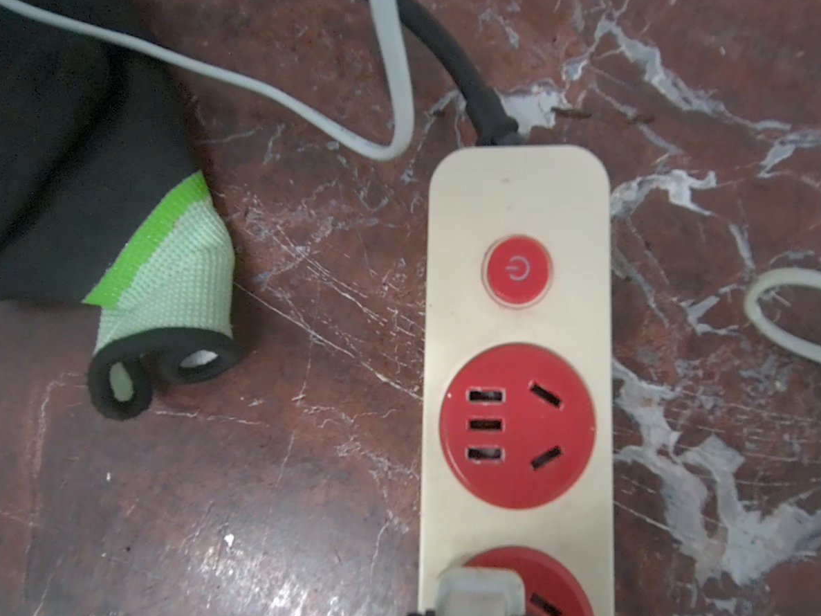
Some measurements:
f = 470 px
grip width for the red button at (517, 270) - 1.7 cm.
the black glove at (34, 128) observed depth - 14.0 cm.
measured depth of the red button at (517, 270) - 11.6 cm.
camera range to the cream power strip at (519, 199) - 11.7 cm.
